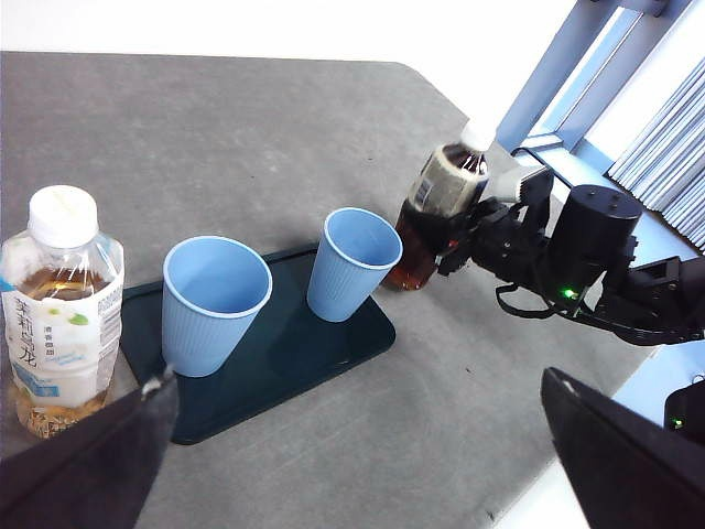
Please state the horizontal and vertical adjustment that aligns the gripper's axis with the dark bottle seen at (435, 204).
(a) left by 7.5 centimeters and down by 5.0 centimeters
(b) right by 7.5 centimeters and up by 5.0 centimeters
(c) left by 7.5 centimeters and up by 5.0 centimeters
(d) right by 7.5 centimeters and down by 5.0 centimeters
(d)
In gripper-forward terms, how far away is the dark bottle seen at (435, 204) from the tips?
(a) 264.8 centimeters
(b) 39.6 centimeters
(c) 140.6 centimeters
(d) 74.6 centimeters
(b)
